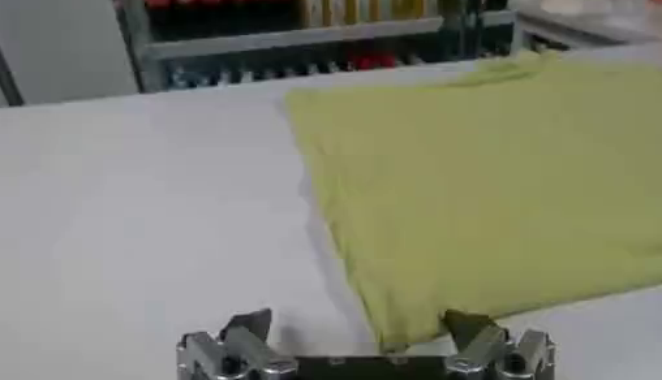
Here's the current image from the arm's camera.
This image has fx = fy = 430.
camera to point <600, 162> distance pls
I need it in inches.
15.2 inches
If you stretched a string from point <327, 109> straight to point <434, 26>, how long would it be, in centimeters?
98.7 centimeters
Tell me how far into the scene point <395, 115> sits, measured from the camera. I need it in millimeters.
501 millimeters
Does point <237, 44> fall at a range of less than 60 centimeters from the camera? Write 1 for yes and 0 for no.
0
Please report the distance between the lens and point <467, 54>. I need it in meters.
1.326 meters
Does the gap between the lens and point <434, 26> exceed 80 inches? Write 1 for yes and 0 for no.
0
